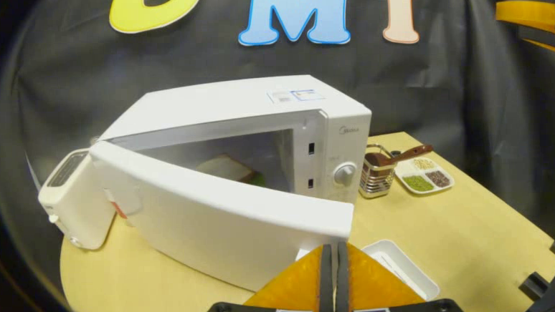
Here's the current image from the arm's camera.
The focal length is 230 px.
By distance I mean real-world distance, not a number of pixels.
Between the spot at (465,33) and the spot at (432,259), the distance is 1011 mm.
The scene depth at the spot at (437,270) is 309 mm.
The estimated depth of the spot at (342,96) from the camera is 388 mm.
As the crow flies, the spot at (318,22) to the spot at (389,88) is 381 mm.
